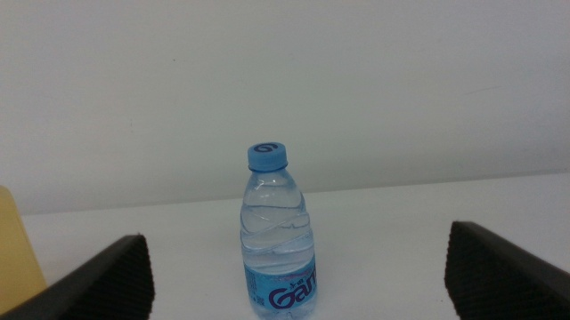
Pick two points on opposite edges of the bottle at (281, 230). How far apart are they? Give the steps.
Actual size ≈ 6.0 cm
Endpoints: (240, 234), (311, 228)
Size in pixels = √((311 - 240)² + (234 - 228)²) = 71 px
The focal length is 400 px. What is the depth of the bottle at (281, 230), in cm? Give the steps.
Distance = focal length · actual size / size in pixels = 400 · 6.0 / 71 = 33.8 cm
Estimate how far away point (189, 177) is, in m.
0.643
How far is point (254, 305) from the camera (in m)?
0.359
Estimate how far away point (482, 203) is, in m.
0.535
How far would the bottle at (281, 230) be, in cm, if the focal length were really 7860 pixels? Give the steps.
Distance = focal length · actual size / size in pixels = 7860 · 6.0 / 71 = 664.2 cm
